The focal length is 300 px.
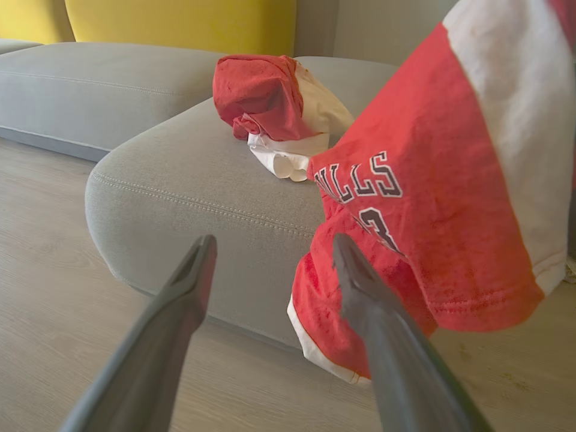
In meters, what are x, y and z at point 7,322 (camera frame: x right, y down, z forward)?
(-0.611, 0.233, 0.609)

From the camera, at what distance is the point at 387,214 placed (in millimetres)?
142

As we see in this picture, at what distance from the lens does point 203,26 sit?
1181 mm

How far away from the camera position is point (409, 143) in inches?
5.05

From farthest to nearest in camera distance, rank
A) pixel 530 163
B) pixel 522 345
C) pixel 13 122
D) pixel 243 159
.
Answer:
pixel 13 122 > pixel 522 345 > pixel 243 159 > pixel 530 163

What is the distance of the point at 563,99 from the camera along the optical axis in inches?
4.24

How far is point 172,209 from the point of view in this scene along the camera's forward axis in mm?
426

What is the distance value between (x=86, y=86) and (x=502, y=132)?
1124 mm

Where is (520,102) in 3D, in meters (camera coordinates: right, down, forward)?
(0.093, -0.046, 0.115)

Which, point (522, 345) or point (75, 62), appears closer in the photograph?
point (522, 345)

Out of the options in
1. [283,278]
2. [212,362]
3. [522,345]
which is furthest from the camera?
[522,345]

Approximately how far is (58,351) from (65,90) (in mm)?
813

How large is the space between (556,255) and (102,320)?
2.485ft

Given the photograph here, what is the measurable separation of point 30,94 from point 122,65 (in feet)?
1.181

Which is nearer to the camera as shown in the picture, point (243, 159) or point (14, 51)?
point (243, 159)

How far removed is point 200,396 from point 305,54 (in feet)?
4.554

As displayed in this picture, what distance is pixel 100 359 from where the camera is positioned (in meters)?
0.565

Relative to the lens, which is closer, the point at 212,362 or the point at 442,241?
the point at 442,241

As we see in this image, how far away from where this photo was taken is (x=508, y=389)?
1.851ft

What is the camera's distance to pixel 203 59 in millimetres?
1014

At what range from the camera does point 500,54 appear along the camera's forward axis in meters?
0.116

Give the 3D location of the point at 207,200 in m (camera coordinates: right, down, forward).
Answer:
(-0.115, -0.021, 0.412)

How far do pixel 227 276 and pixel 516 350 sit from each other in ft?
2.107
